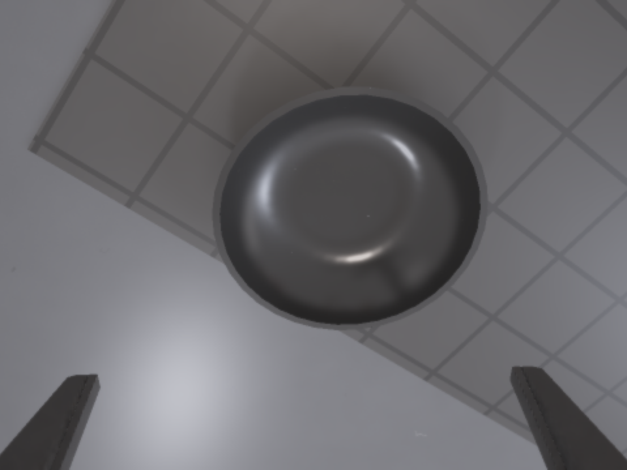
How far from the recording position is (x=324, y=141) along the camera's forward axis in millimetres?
264

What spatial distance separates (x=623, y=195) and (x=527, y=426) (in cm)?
14.3

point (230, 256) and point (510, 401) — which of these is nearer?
point (230, 256)

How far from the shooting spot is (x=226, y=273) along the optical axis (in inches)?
11.81

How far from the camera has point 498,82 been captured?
0.850 feet

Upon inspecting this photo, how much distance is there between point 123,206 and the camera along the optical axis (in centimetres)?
28.0

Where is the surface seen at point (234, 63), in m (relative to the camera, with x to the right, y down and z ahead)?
(-0.031, -0.067, 0.250)

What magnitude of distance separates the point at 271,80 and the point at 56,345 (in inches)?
6.74

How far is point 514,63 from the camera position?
255 millimetres

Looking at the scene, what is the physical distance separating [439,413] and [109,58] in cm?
24.4

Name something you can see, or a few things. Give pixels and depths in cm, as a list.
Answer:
- bowl (350,208): 28.0 cm

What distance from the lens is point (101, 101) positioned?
0.256 metres

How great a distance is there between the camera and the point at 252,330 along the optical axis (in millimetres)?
317

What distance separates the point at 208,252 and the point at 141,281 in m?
0.036

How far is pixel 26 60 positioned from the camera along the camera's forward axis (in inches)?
9.74

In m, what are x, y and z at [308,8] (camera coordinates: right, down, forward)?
(-0.002, -0.085, 0.242)
